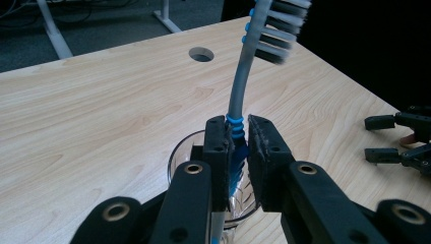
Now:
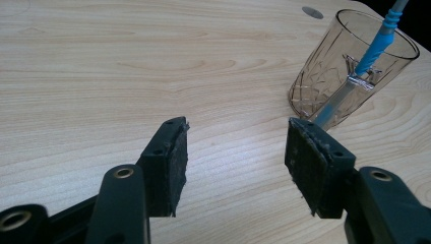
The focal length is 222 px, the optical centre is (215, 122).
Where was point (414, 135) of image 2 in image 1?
hidden
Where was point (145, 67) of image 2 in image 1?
out of view
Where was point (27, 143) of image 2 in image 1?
out of view
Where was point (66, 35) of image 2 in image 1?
out of view
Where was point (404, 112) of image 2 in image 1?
hidden
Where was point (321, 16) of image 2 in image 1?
[211, 57]
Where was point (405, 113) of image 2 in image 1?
hidden
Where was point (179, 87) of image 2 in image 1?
out of view
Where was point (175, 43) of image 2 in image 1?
[11, 196]
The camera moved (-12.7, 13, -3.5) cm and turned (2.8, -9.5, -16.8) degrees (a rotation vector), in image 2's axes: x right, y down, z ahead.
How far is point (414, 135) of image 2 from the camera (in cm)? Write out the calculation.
Match in image 1: hidden, so can't triangulate
Depth ≈ 28.6 cm
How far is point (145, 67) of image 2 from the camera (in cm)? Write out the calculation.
Match in image 1: out of view, so can't triangulate
Depth ≈ 24.1 cm
